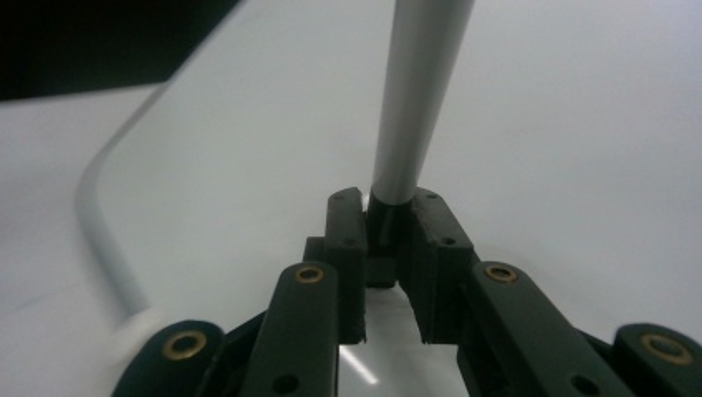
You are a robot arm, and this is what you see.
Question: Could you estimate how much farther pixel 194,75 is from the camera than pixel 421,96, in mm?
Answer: 141 millimeters

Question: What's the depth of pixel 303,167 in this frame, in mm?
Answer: 148 millimeters

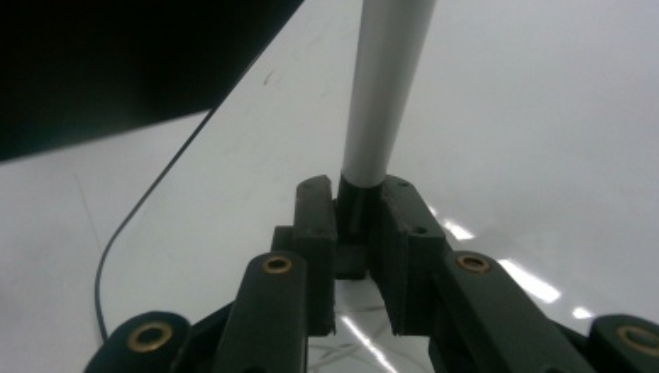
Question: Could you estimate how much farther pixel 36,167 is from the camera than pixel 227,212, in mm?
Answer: 155 millimeters

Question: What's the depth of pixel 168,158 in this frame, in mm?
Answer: 336 millimeters

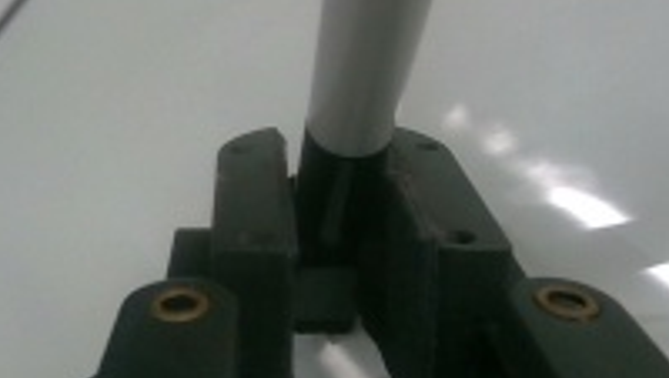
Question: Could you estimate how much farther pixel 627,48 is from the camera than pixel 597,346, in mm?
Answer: 122 millimeters

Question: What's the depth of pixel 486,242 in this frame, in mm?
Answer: 78 millimeters

